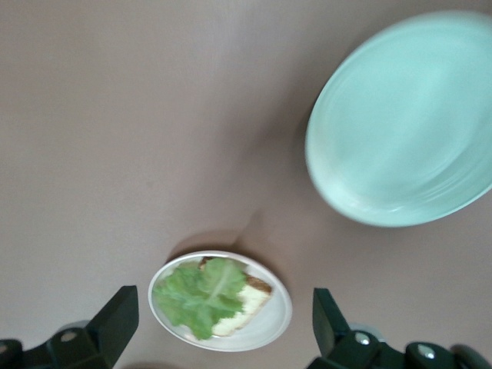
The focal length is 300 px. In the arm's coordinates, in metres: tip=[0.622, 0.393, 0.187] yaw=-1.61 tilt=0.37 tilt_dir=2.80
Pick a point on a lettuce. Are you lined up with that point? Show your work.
Lettuce: pixel (195, 297)
Going straight down, the gripper lands at: (256, 162)
Gap right in the image ≈ -0.082 m
Gap up in the image ≈ -0.201 m
Image right, in the arm's axes = (cos(yaw), sin(yaw)) = (cos(-1.61), sin(-1.61)) = (-0.039, -0.999)
Image up, in the arm's axes = (-sin(yaw), cos(yaw)) = (0.999, -0.039)
Move = gap right · image right + gap up · image up = -0.082 · (-0.039, -0.999) + (-0.201) · (0.999, -0.039) = (-0.198, 0.090) m
New position = tip + move = (0.622, 0.393) + (-0.198, 0.090) = (0.424, 0.483) m
Distance to move = √((-0.198)² + 0.090²) = 0.217 m
Lined up (within 0.02 m)? 0.217 ≥ 0.02, so no
